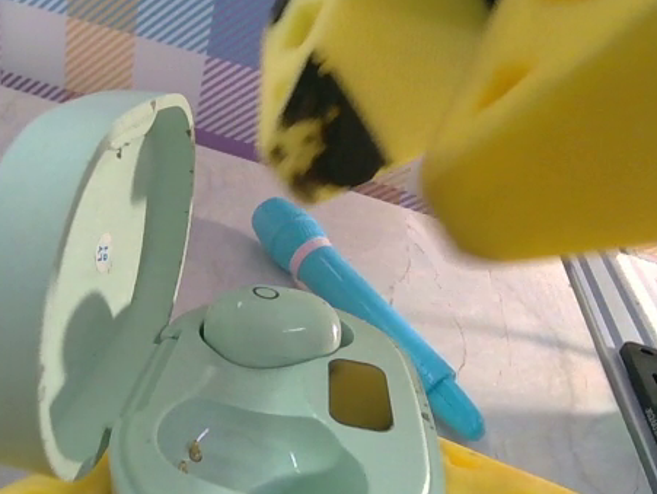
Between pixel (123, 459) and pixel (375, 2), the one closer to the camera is pixel (123, 459).
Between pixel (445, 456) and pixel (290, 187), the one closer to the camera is pixel (445, 456).
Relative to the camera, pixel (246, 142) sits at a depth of 0.691 m.
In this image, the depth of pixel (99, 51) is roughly 0.665 m.
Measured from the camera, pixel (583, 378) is 0.443 m away.
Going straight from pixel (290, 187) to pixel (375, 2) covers 0.036 m.
